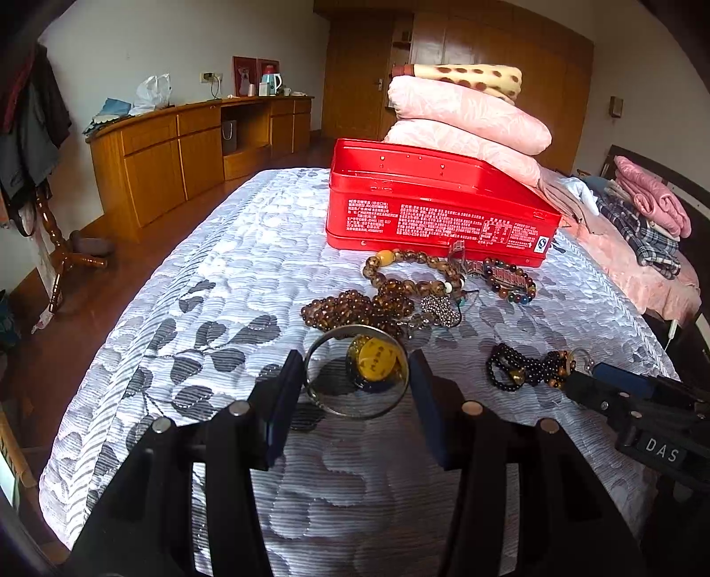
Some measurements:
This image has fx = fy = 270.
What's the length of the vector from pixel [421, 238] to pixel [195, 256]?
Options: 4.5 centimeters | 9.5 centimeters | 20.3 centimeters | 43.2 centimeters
20.3 centimeters
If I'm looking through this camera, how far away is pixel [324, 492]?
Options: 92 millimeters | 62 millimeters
92 millimeters
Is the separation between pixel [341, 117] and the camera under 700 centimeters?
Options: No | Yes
Yes
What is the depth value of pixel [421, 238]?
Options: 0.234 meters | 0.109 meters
0.234 meters
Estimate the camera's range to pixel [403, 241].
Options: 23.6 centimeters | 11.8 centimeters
23.6 centimeters
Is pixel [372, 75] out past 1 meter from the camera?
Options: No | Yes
Yes
